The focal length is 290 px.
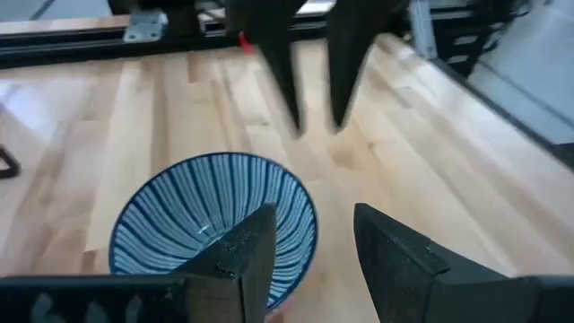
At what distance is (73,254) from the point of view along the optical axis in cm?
21.2

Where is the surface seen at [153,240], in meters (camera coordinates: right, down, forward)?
(-0.089, 0.049, 0.188)

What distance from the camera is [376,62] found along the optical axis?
44.2 cm

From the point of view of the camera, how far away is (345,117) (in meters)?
0.168

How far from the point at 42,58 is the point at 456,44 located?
70.2 centimetres

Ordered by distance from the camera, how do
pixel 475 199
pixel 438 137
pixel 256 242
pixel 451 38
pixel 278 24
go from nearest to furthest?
pixel 256 242 < pixel 278 24 < pixel 475 199 < pixel 438 137 < pixel 451 38

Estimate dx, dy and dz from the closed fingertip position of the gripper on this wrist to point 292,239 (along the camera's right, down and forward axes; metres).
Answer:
(-0.008, 0.031, 0.084)

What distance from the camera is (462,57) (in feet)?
1.956

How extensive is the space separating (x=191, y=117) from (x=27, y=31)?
351mm

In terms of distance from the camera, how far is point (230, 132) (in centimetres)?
31.5

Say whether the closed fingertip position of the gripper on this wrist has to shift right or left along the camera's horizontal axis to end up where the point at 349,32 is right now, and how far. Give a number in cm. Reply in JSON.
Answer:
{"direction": "right", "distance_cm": 2.0}

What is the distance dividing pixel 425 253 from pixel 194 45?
466 millimetres

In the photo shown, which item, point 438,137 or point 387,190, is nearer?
point 387,190

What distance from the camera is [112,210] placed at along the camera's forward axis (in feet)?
0.789

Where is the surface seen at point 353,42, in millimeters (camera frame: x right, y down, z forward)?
(33, -62, 147)

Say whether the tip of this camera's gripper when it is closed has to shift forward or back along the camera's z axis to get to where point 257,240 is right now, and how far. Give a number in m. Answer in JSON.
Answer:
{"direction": "back", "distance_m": 0.035}

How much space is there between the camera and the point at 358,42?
148mm

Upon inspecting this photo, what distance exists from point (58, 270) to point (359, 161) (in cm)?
26.0

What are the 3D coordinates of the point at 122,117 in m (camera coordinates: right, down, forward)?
(-0.189, -0.053, 0.327)

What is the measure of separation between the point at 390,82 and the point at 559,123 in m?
2.111

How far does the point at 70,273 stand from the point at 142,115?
0.186 m

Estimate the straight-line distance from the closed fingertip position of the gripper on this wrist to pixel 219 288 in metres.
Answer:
0.067

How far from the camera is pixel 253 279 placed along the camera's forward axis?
0.069 metres

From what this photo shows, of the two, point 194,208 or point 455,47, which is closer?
point 194,208

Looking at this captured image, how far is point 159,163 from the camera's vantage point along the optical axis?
0.917 ft

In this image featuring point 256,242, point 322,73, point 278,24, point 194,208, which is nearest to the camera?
point 256,242
